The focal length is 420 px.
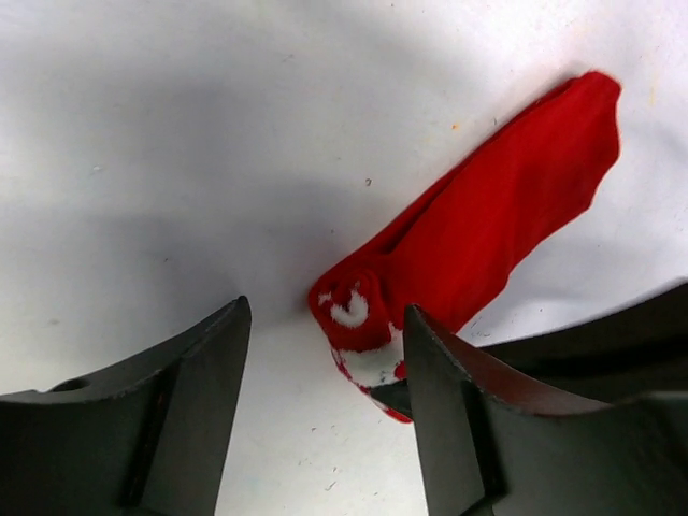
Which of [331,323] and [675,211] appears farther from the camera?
[675,211]

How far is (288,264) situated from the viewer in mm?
157

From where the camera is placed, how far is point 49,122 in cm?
10.2

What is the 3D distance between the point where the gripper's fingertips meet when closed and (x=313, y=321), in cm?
2.9

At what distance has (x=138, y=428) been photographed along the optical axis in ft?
0.231

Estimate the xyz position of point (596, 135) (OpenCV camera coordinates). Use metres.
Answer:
(0.120, -0.059, 0.197)

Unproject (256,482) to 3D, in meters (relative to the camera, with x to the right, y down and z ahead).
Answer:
(-0.042, 0.109, 0.206)

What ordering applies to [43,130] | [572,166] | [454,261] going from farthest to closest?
[572,166]
[454,261]
[43,130]

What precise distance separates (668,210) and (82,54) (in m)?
0.360

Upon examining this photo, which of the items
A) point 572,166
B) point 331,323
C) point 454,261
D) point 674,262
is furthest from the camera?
point 674,262

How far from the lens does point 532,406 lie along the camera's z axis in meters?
0.061

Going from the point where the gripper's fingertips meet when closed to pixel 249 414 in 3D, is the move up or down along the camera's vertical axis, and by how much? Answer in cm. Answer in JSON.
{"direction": "down", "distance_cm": 4.9}

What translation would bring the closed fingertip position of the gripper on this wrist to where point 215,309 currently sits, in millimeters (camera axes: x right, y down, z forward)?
(-39, 0, 1)

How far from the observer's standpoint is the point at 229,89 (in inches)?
4.70

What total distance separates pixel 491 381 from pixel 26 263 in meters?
0.122

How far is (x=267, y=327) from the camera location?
0.166 metres

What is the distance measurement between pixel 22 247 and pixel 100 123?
0.131 ft

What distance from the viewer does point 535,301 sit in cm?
26.3

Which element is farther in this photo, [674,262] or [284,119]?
[674,262]

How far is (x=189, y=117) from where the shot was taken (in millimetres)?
117

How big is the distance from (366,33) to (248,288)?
94 millimetres

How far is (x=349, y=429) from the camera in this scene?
0.225m

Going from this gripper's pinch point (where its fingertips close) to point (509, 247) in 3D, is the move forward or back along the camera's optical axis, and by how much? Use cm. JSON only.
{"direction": "forward", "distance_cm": 3.9}

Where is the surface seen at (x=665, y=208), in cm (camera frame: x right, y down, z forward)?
(23.2, -3.8, 29.8)

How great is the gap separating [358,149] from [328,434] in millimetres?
147

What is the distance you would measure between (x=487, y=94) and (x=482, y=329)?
135 mm

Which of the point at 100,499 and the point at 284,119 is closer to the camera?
the point at 100,499
